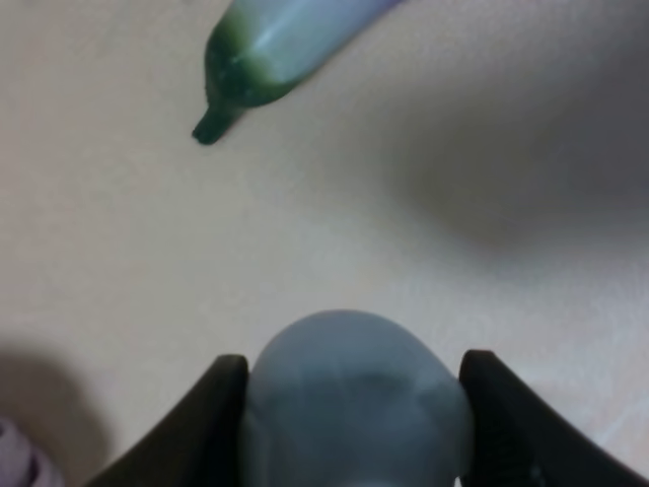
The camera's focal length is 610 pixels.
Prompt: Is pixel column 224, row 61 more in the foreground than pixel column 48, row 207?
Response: Yes.

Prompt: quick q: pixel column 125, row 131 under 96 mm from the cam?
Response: No.

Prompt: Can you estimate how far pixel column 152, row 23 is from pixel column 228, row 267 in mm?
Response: 86

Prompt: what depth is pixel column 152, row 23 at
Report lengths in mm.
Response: 208

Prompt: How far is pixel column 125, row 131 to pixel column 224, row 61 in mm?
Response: 56

